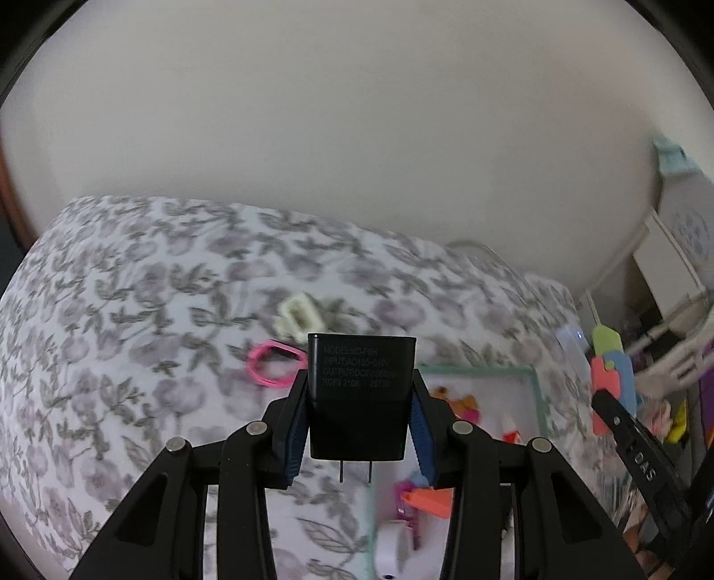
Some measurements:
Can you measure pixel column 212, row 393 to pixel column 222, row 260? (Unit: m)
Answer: It comes to 0.192 m.
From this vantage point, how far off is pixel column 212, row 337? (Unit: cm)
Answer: Around 29.2 cm.
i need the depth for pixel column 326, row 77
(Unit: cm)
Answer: About 27.7 cm.
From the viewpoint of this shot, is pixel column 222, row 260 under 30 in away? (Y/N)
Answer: Y.
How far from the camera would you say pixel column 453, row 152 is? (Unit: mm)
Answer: Depth: 344 mm.
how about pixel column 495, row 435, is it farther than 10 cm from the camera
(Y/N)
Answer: Y.
